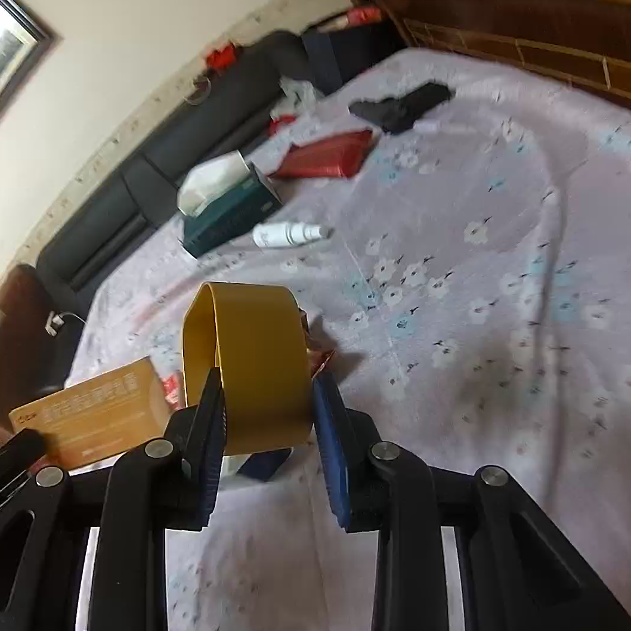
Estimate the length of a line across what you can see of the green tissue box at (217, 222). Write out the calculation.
Physical size ~ 15.1 cm
Edge pixels: (184, 249), (269, 182)
Apparent size = sqrt((269 - 184)**2 + (249 - 182)**2) = 108 px
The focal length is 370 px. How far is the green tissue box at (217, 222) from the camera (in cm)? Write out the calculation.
Depth = focal length * physical size / apparent size = 370 * 15.1 / 108 = 51.7 cm
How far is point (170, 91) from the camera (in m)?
1.507
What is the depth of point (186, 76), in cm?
147.0
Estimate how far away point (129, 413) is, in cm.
17.3
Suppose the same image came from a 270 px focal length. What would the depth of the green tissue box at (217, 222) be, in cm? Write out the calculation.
Depth = focal length * physical size / apparent size = 270 * 15.1 / 108 = 37.8 cm
